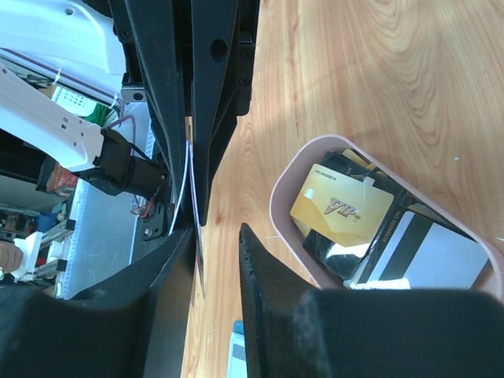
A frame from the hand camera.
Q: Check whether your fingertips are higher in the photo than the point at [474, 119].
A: No
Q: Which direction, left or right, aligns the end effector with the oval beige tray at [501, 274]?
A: Right
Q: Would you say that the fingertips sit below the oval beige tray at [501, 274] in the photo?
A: No
